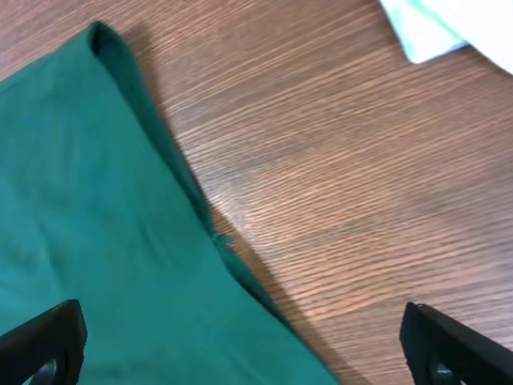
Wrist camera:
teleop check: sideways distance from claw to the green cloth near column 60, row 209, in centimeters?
left 15.3

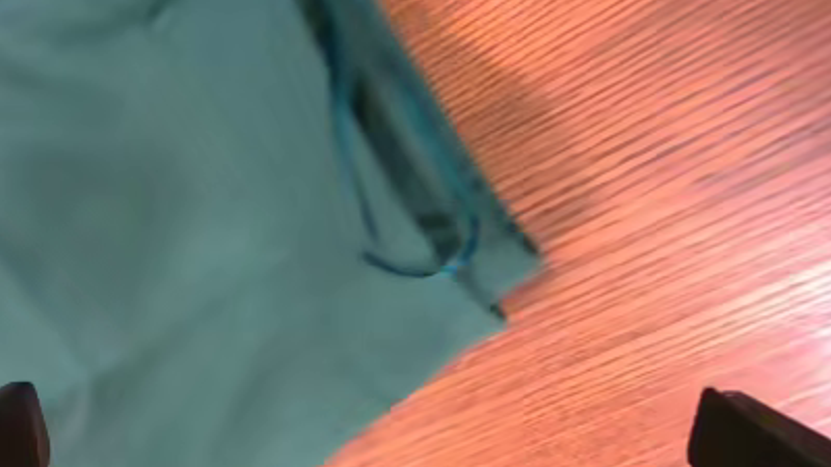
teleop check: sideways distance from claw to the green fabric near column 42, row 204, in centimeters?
left 11.1

